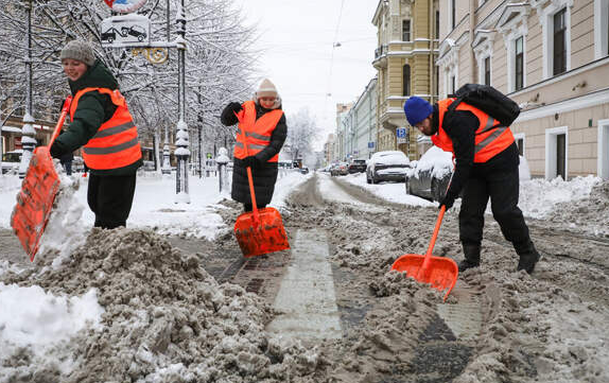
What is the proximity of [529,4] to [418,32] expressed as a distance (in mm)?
20951

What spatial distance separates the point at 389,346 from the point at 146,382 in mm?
1181

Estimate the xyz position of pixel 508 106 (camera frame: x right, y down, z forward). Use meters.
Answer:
(1.67, -0.70, 3.63)

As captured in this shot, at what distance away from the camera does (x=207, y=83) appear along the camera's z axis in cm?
1475

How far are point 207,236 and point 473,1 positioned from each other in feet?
58.4

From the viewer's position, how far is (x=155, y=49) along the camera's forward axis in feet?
31.5

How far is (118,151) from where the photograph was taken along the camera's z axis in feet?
11.2

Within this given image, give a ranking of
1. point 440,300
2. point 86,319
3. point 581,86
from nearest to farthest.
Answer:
1. point 86,319
2. point 440,300
3. point 581,86

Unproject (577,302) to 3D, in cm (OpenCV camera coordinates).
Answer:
(179, 73, 290)

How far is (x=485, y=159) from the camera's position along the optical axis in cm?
368

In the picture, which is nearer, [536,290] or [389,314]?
[389,314]

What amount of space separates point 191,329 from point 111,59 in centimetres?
1225

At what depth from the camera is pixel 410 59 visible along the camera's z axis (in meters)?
34.2

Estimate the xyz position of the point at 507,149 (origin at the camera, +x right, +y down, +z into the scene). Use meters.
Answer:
(1.68, -0.35, 3.67)

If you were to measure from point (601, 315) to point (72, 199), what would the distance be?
3.35 metres

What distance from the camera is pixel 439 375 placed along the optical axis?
2.01 meters

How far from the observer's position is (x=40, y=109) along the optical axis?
60.3 ft

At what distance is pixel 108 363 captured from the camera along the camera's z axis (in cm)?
182

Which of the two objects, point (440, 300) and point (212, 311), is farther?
point (440, 300)

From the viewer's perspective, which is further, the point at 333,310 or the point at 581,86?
the point at 581,86

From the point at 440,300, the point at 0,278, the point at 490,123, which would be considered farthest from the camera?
the point at 490,123

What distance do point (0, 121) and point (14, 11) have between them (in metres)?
13.9

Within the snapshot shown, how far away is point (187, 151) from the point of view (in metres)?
9.62
